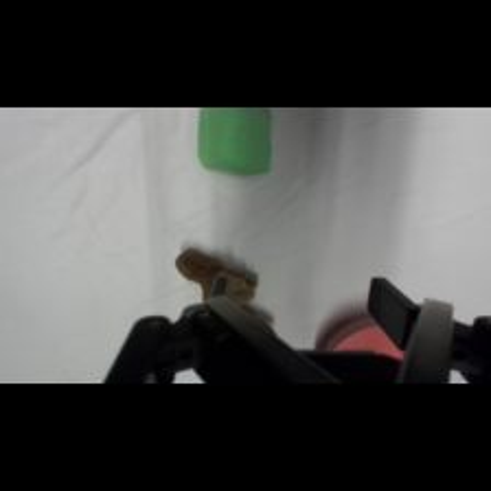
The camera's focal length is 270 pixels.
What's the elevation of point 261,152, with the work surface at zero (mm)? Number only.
15

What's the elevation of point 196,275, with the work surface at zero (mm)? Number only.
27

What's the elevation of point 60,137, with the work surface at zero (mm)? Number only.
0

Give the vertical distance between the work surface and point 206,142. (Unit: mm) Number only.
18

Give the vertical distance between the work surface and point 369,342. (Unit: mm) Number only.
31

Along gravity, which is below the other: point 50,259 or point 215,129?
point 50,259

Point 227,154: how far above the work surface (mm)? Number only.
39

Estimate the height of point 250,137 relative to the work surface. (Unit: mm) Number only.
25

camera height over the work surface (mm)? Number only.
398

